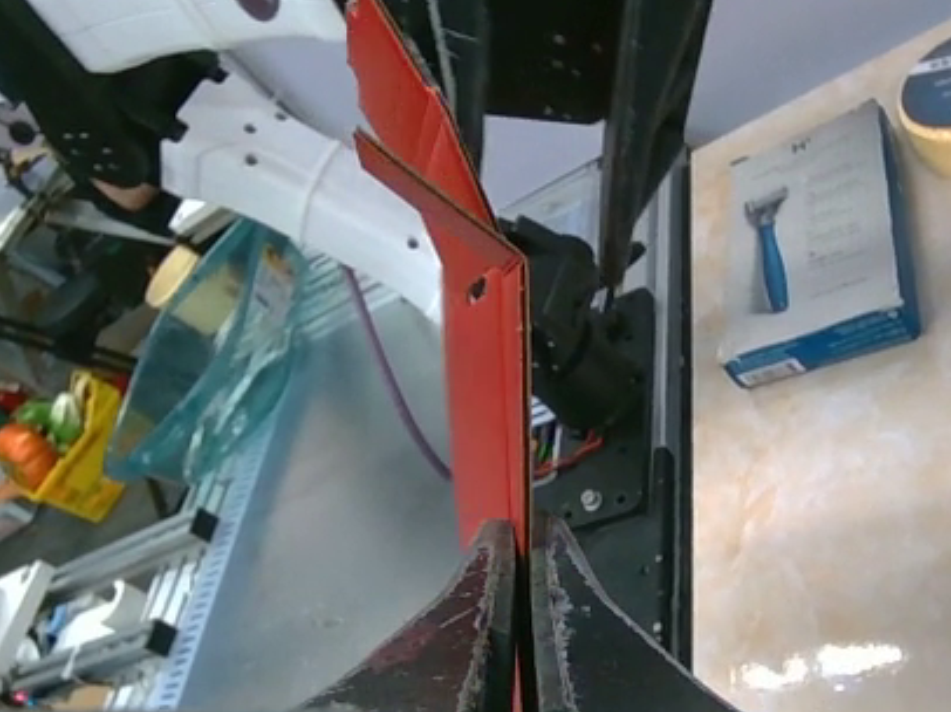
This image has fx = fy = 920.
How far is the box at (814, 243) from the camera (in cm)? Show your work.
Physical size ≈ 11.4 cm
Edges: (728, 262), (907, 224)
Apparent size = √((907 − 728)² + (262 − 224)²) = 183 px
Depth = focal length × physical size ÷ apparent size = 920 × 11.4 ÷ 183 = 57.3 cm
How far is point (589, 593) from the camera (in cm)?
10.8
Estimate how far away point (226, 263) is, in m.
1.16
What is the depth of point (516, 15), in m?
0.26
